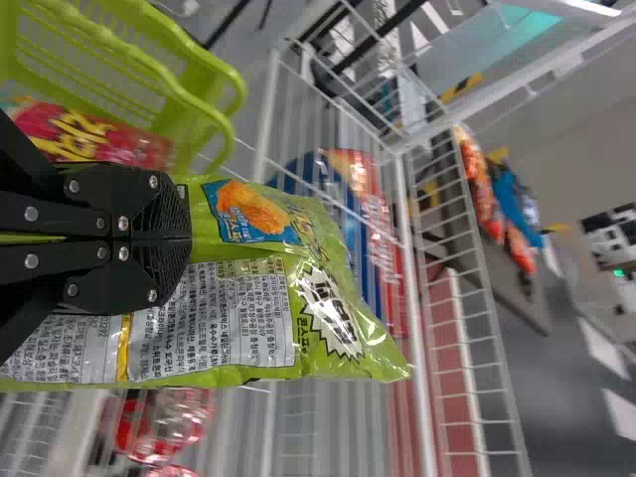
<question>Estimate how far from the lens point (511,205) is.</question>
<answer>about 5.1 feet</answer>
<question>Please report the distance between the lens and point (396,299).</question>
<answer>about 1.6 feet</answer>
<question>I'd like to know how much farther point (567,193) is than point (443,118) from where the camera is.</question>
<answer>about 4.9 feet</answer>
<question>What distance is there between point (396,299) and point (366,229)?</question>
<answer>about 0.3 feet</answer>
<question>Between point (540,108) and point (366,229), which is nearer the lens?</question>
<answer>point (366,229)</answer>
<question>Depth of point (500,126) from the viewer?</question>
<answer>about 6.1 feet</answer>
